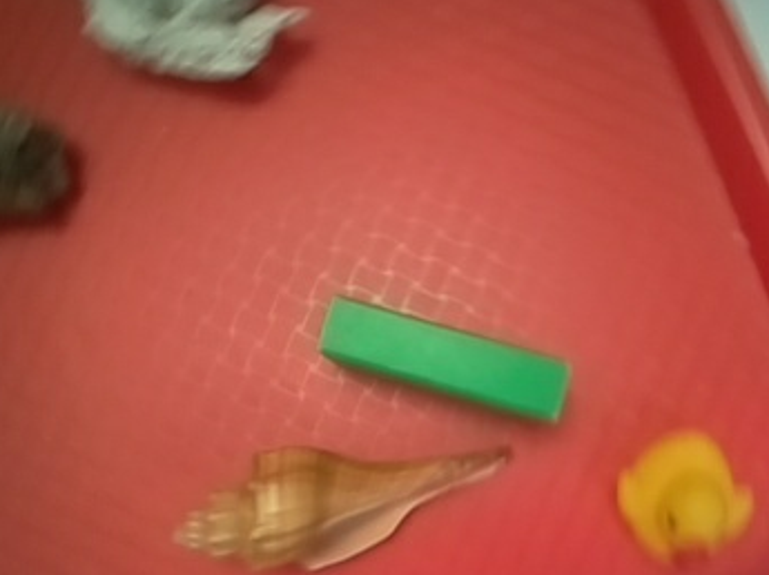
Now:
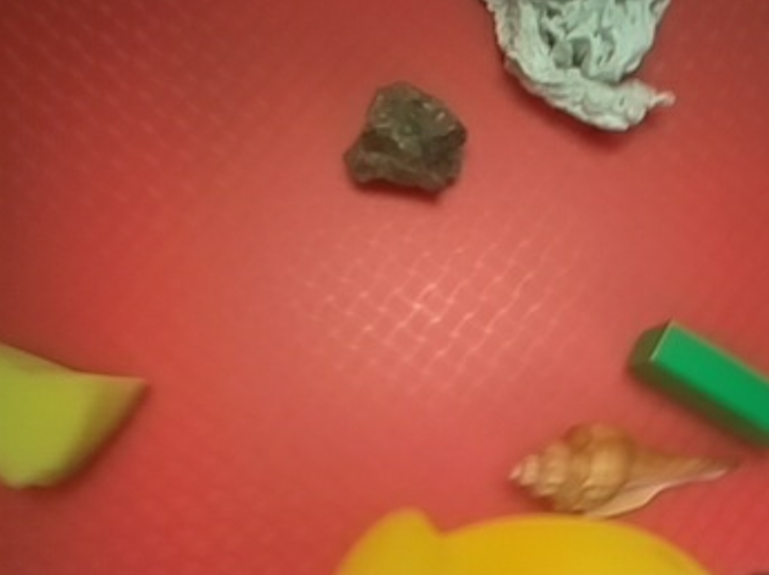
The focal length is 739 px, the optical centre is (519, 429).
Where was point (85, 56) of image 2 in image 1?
out of view
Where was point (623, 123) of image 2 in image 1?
[243, 62]
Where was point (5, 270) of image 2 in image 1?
out of view
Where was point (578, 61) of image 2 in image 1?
[169, 6]
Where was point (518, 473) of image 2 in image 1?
[181, 535]
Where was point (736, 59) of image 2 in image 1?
out of view
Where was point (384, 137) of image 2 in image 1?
out of view
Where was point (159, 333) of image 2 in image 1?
out of view
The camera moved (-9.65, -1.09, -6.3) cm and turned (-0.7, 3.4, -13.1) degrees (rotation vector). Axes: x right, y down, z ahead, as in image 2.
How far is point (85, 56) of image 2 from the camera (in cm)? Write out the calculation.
Match in image 1: out of view, so can't triangulate
Depth ≈ 23.9 cm
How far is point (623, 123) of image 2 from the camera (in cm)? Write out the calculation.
Match in image 1: (243, 62)
Lens distortion: too large to triangulate
Depth ≈ 24.9 cm
